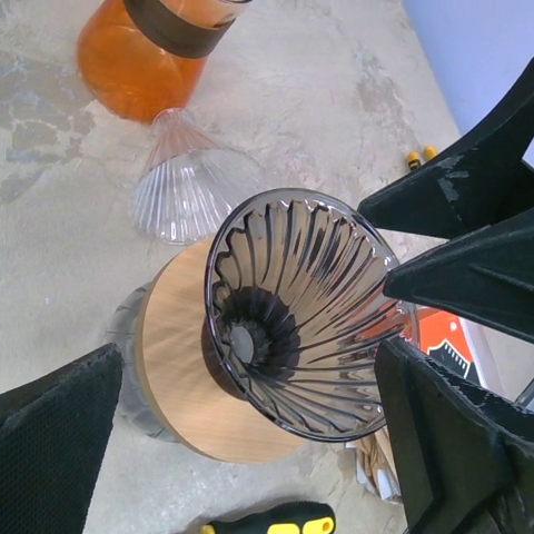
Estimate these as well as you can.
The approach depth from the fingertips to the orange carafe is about 0.230 m.
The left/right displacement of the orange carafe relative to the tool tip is 0.076 m to the left.
